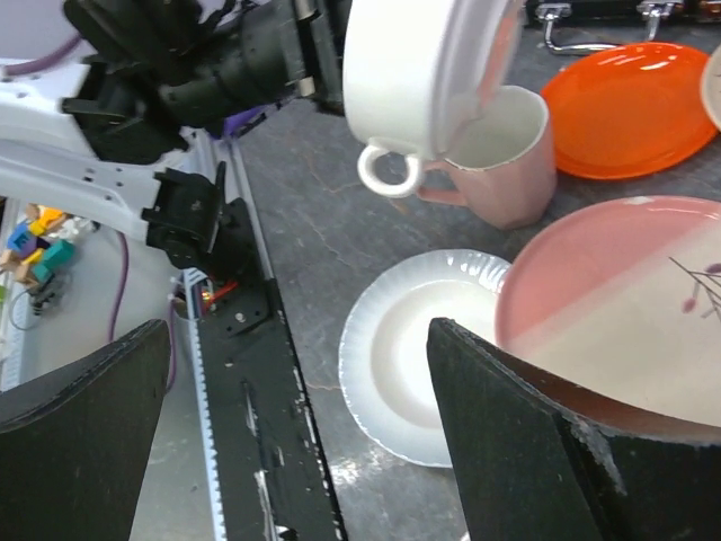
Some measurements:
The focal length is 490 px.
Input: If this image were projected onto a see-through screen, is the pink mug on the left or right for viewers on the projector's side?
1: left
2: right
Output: 2
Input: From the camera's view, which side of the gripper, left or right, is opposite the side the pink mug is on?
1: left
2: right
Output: 1
